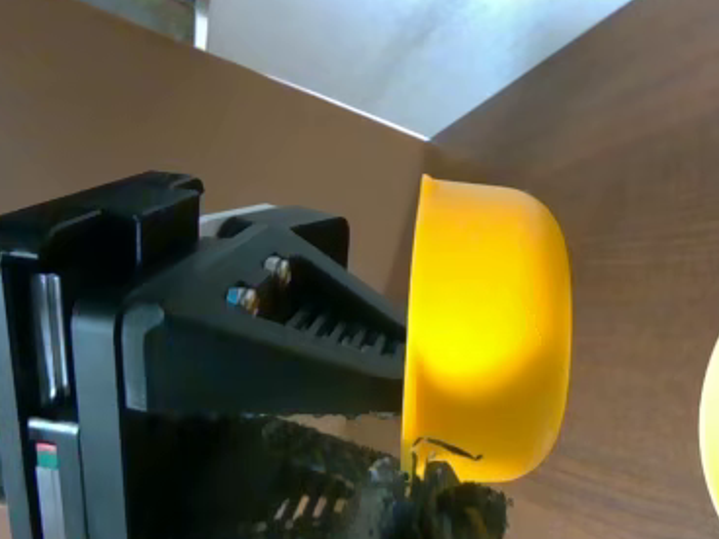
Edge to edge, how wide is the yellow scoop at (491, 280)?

Approximately 28 millimetres

